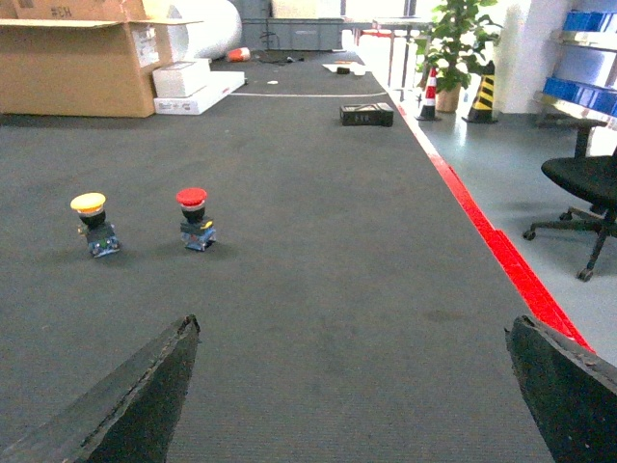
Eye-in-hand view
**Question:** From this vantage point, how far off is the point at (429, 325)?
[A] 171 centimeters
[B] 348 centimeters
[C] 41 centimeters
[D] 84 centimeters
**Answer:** C

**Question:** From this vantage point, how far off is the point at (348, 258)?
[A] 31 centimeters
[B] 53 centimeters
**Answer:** B

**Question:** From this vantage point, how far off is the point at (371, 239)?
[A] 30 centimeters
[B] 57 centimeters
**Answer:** B

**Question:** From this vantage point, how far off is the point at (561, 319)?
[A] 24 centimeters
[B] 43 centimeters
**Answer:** B

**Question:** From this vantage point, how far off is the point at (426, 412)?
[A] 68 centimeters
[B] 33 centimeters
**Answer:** B

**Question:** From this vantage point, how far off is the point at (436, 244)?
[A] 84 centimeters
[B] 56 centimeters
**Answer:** B

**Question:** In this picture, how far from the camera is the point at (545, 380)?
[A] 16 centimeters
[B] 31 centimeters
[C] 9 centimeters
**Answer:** C

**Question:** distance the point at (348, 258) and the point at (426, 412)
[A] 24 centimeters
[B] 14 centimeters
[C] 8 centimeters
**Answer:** A

